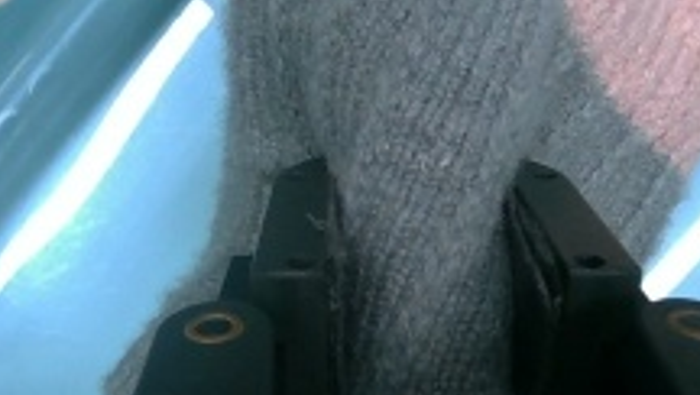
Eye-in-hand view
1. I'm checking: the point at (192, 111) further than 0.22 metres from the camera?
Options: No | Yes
No
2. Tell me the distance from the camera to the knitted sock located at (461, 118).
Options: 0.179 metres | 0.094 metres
0.094 metres
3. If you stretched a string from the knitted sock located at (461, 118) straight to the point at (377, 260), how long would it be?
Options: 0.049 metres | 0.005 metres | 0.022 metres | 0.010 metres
0.022 metres
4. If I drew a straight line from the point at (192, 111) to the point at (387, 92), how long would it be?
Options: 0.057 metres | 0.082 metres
0.082 metres
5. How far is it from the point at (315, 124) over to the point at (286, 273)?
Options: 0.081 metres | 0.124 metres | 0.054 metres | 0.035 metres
0.035 metres
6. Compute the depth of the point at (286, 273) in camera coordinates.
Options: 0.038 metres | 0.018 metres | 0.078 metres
0.078 metres
